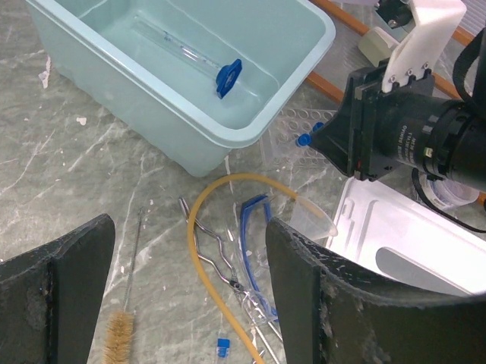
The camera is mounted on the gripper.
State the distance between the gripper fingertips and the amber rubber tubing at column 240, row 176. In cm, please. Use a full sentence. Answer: The separation between the fingertips and the amber rubber tubing at column 240, row 176 measures 27.5 cm.
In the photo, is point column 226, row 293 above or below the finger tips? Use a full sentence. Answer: Point column 226, row 293 appears below the finger tips in the photo.
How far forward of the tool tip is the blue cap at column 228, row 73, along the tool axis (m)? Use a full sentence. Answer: The forward offset of the blue cap at column 228, row 73 from the gripper's fingertips along the tool axis is 0.302 m.
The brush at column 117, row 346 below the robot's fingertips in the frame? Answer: Yes.
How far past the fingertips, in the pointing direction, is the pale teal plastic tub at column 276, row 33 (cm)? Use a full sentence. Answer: In the gripper's forward direction, the gap from the tips to the pale teal plastic tub at column 276, row 33 measures 30.8 cm.
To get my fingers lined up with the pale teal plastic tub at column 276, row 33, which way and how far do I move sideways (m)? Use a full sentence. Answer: The off-center distance of the pale teal plastic tub at column 276, row 33 from the gripper centerline is 0.091 m right.
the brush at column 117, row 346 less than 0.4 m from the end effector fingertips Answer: Yes.
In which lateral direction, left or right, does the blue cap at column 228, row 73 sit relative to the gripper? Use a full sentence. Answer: Horizontally, the blue cap at column 228, row 73 is offset from the gripper to the right.
